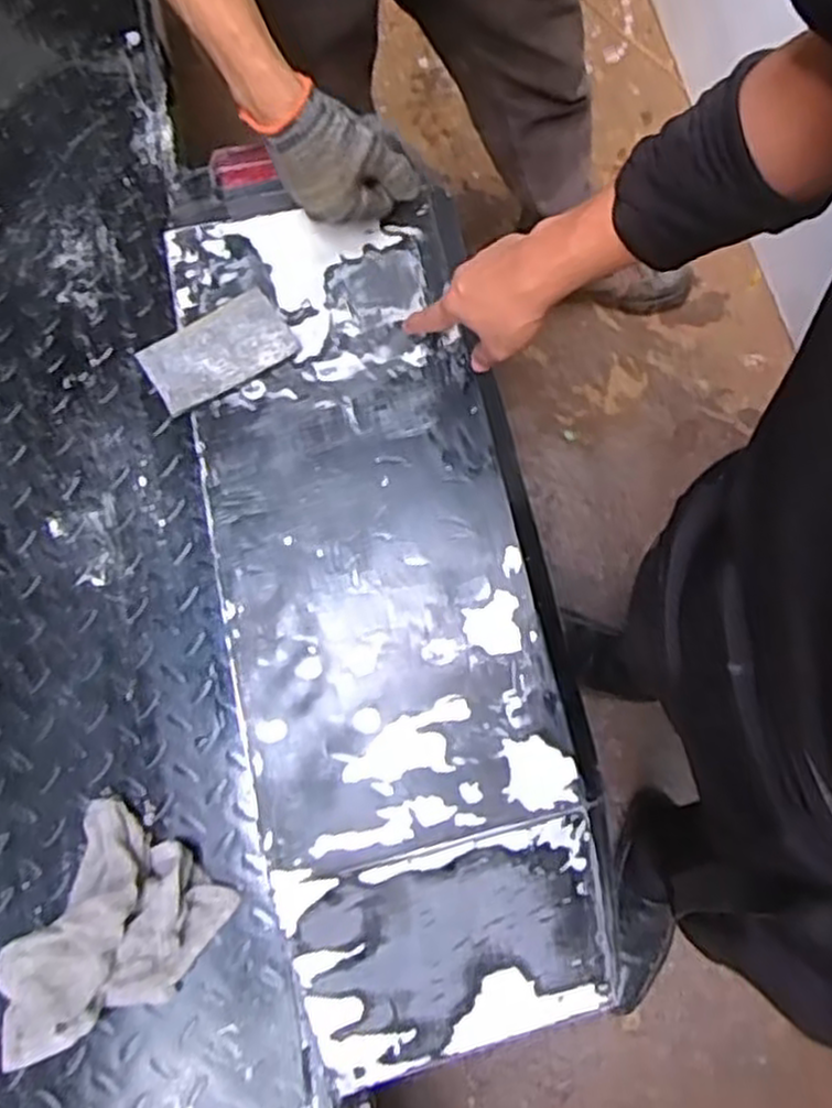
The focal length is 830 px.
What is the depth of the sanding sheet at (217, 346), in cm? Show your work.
Edge pixels: (154, 390), (283, 316)
True size ≈ 12.2 cm
Size in pixels = sqrt((283 - 154)^2 + (390 - 316)^2) = 149 px
Distance from the camera = focal length * true size / size in pixels = 830 * 12.2 / 149 = 68.0 cm
